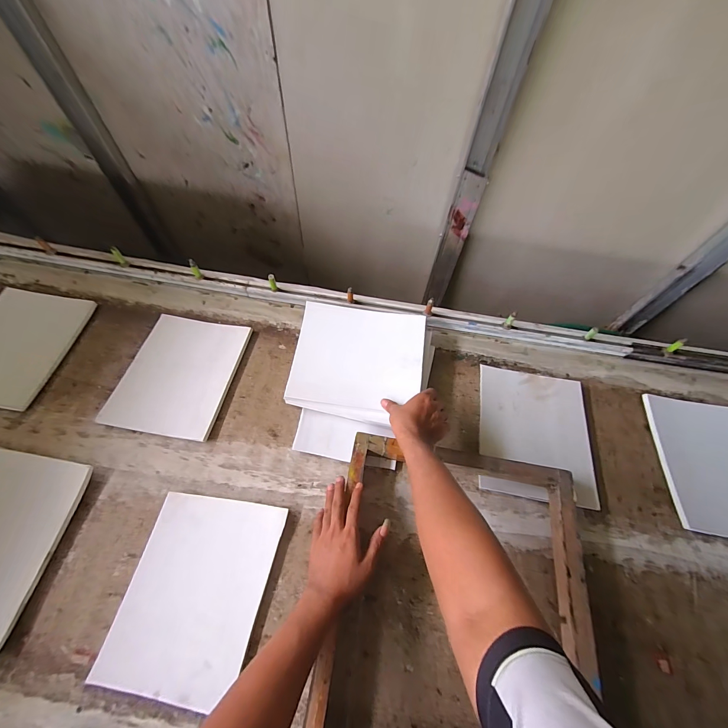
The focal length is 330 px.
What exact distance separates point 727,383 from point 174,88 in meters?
1.45

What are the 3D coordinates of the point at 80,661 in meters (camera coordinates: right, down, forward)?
(-0.402, 0.422, 0.472)

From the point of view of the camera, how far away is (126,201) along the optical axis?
1.09 metres

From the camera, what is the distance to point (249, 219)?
1091 mm

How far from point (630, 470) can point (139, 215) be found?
154.4 centimetres

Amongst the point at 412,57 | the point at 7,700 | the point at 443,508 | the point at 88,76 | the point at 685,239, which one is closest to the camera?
the point at 443,508

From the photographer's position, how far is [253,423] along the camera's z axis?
672mm

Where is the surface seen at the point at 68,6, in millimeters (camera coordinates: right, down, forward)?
(-596, -720, 672)

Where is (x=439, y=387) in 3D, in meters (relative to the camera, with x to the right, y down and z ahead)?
(0.163, 0.050, 0.717)

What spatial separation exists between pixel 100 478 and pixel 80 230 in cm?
102.4

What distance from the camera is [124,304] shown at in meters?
0.77

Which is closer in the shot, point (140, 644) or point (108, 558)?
point (140, 644)

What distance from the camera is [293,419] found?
0.68 metres

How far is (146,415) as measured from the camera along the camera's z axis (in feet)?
2.15

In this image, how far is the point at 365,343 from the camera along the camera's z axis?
28.94 inches

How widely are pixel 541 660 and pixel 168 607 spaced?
52.1cm

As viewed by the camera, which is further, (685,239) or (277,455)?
(685,239)

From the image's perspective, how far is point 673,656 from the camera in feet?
1.66

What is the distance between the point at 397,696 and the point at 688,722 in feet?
1.34

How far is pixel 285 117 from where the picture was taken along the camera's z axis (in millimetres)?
812

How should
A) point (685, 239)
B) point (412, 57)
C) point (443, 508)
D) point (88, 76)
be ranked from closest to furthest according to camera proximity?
1. point (443, 508)
2. point (412, 57)
3. point (88, 76)
4. point (685, 239)

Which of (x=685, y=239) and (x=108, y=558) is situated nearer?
(x=108, y=558)

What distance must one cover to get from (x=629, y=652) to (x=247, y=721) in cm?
55.1
